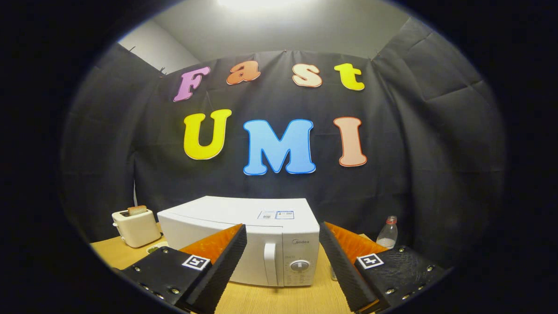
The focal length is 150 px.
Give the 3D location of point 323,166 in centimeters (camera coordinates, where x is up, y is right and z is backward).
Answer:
(-4.9, 20.7, -69.7)

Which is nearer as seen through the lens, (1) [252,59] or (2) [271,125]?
(2) [271,125]

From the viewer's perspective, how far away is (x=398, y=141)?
591mm

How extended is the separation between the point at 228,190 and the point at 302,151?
41.9 cm

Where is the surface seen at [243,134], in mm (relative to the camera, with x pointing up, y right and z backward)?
(133, -177, -748)

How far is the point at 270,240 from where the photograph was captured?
0.238 meters

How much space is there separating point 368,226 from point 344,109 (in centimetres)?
72.1

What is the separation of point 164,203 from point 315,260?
889mm

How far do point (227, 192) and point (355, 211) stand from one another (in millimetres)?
640

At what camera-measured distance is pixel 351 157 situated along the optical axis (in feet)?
2.252

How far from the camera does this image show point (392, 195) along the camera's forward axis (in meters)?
0.577

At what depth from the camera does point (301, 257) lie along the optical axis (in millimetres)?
230

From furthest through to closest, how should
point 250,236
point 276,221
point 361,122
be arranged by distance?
point 361,122, point 276,221, point 250,236

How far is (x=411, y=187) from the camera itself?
0.491 metres

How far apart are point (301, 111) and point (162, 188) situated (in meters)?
0.944

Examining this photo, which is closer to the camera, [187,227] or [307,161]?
[187,227]

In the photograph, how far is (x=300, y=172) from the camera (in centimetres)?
69.9

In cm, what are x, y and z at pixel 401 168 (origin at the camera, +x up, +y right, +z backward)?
(-5.5, 59.2, -56.8)

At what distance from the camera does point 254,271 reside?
0.235m

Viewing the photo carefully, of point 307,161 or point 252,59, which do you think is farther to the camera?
point 252,59

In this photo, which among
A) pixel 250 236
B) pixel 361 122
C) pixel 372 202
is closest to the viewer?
pixel 250 236

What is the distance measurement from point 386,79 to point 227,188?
1160mm

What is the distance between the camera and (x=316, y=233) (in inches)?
9.09
